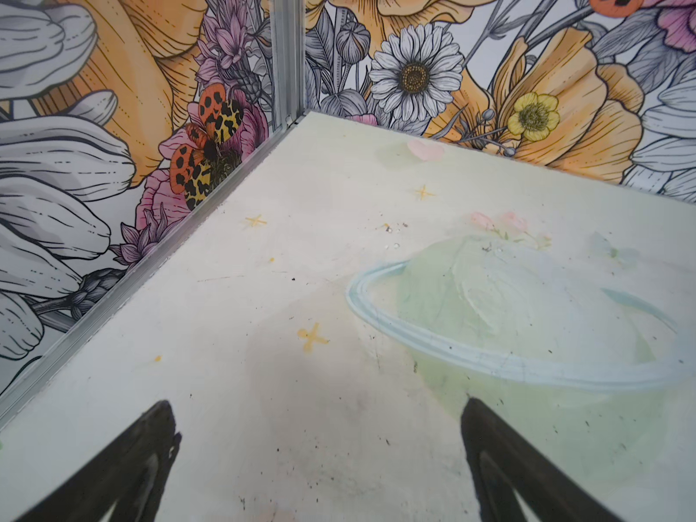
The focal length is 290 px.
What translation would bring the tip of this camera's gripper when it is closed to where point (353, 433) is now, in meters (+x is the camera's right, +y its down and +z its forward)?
(0.013, 0.054, 0.095)

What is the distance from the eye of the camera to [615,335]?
10.32 inches

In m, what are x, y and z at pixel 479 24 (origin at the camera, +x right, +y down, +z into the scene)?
(0.161, -0.275, 0.371)

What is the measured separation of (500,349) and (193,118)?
0.37 meters

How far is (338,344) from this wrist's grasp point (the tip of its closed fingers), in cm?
13.1

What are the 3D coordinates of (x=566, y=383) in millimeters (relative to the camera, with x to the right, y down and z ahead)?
(156, 82, 231)

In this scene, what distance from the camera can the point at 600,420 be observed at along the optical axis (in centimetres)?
21.7

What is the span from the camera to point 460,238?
315 millimetres

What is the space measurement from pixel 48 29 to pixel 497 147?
0.51m

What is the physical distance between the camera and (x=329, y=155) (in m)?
0.39

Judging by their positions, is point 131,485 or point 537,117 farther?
point 537,117

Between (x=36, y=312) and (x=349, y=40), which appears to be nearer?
(x=36, y=312)

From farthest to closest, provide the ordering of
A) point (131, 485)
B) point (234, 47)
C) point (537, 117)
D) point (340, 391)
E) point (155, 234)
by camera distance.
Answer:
point (537, 117) > point (234, 47) > point (155, 234) > point (340, 391) > point (131, 485)

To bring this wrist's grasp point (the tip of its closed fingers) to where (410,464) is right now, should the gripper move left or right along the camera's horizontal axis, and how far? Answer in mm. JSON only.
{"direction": "right", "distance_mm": 47}

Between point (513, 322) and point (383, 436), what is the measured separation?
5.63 inches

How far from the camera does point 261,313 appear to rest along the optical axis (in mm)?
233

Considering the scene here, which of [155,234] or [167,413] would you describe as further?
[155,234]

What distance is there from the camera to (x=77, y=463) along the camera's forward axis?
0.522ft

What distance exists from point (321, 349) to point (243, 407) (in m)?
0.06

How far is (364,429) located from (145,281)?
0.21 meters

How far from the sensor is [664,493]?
0.643 feet

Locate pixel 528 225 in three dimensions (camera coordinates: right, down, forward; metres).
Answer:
(0.195, -0.037, 0.339)

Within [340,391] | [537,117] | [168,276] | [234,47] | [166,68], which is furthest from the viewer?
[537,117]

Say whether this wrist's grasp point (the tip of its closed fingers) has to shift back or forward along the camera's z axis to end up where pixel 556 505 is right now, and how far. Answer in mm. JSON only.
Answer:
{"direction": "back", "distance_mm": 28}

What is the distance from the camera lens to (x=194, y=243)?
270 millimetres

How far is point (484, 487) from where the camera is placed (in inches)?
3.58

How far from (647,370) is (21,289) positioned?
1.578 feet
